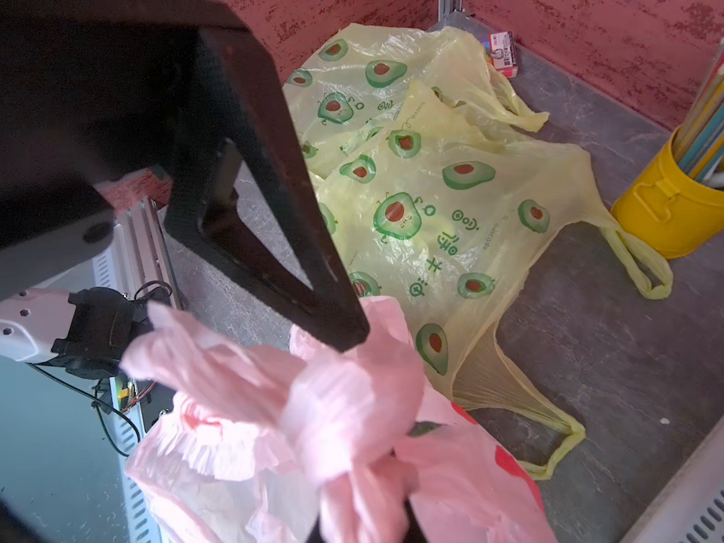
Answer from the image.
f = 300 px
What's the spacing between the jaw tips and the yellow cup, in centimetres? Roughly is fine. approx. 38 centimeters
